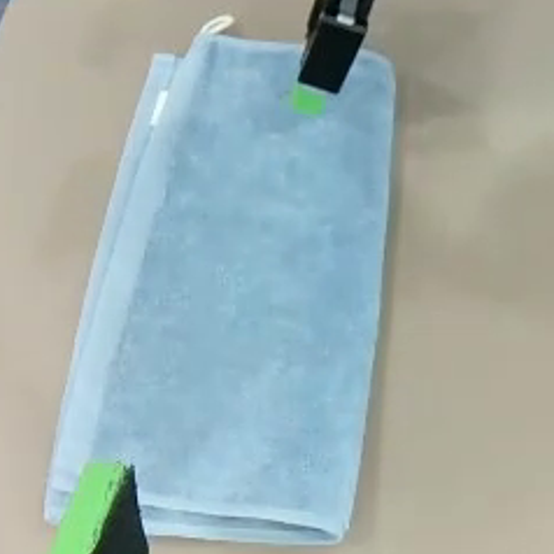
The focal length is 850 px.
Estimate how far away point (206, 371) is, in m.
0.481
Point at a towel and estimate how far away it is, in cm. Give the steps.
Position in the image: (224, 357)
Edge pixels: (94, 269), (377, 309)
Span in the image = sqrt((377 - 94)**2 + (309 - 269)**2) = 286 px
Real span ~ 17.9 cm
Depth = focal length * real span / span in the image = 850 * 17.9 / 286 = 53.2 cm
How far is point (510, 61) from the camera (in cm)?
63.7
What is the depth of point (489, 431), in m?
0.480
